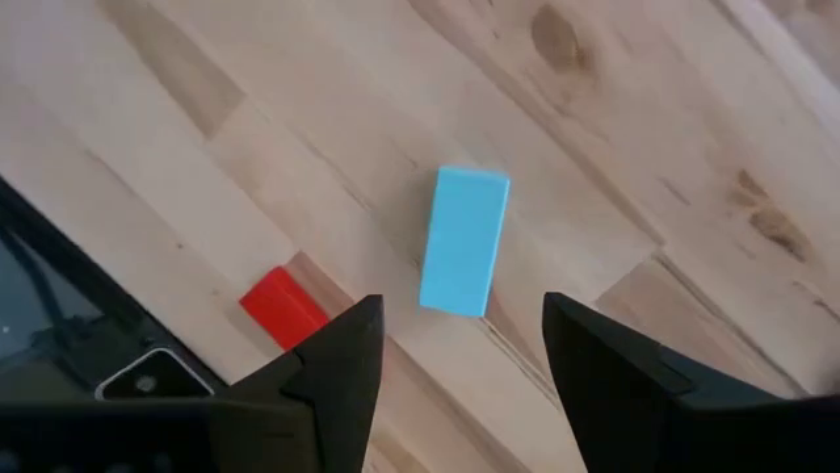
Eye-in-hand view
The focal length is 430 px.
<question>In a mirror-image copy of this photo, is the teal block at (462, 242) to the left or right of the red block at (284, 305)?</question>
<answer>left</answer>
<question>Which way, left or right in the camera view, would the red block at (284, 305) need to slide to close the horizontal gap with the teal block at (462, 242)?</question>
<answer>right</answer>
